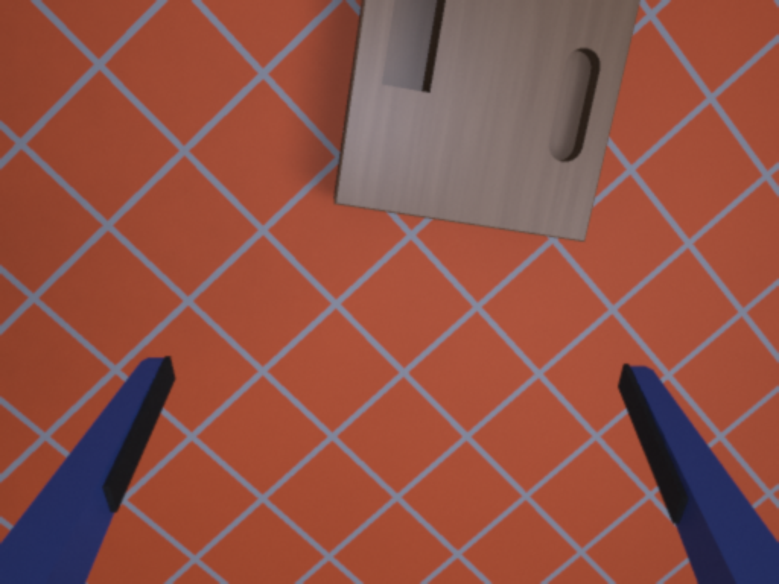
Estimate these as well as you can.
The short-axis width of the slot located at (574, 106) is 0.4 inches.
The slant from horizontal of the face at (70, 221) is 0 degrees.
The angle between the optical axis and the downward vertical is 15 degrees.
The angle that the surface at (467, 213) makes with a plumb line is 89 degrees.
